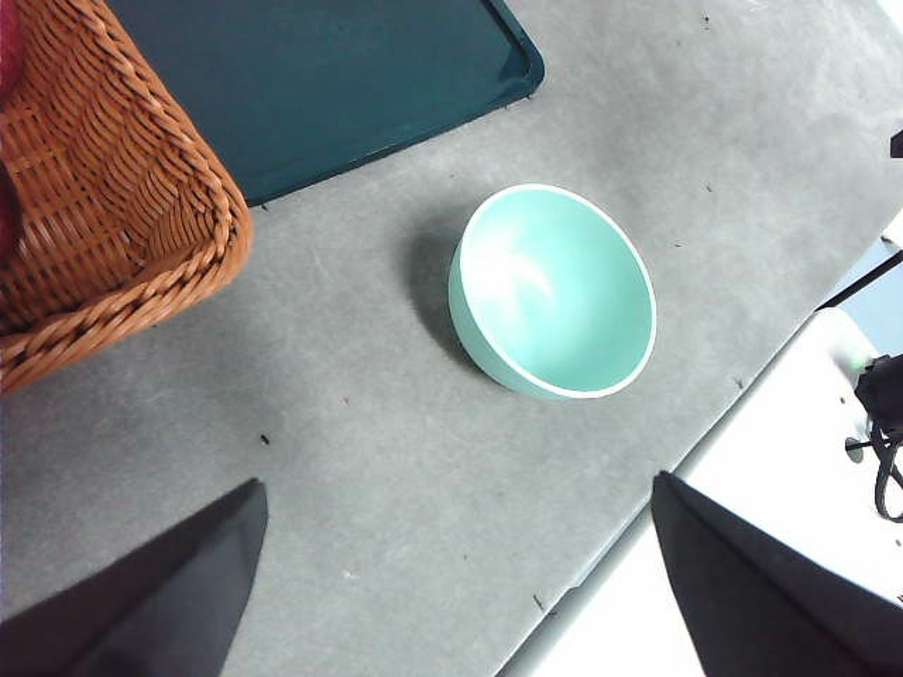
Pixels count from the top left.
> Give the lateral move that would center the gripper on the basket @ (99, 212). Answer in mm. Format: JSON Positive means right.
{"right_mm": -164}
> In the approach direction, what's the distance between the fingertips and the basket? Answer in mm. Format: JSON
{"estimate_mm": 187}
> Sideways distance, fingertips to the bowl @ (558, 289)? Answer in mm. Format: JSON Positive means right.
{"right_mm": 58}
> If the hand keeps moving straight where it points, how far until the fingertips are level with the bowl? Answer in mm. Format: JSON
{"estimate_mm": 277}
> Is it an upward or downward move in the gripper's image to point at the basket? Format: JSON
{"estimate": "up"}
